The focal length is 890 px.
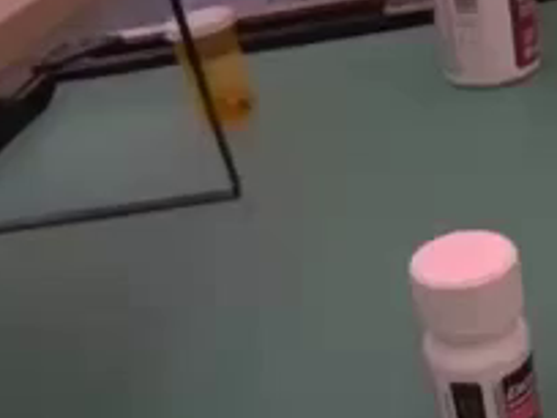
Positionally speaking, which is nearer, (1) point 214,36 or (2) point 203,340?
(2) point 203,340

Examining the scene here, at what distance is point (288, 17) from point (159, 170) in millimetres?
286

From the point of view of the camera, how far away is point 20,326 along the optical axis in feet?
1.381

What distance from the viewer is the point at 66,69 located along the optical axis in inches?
31.54

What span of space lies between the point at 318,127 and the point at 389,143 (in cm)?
6.3

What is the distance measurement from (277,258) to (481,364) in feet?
0.565

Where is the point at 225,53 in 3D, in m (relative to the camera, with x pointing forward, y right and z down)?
(0.618, -0.032, -0.101)

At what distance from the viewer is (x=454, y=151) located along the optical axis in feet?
1.583

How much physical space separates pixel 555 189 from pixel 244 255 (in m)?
0.150

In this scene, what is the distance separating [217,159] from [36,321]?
0.572 ft

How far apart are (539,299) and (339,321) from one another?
0.262 feet

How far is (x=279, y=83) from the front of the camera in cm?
66.2

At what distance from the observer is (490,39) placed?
21.96 inches

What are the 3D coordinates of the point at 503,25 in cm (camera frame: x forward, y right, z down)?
(55.2, 14.1, -11.4)

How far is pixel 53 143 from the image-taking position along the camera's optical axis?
2.153 feet

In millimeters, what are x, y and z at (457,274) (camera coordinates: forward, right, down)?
(246, 51, 18)

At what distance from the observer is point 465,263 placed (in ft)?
0.821

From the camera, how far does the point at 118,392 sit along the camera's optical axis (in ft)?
1.150

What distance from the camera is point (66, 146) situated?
2.108ft
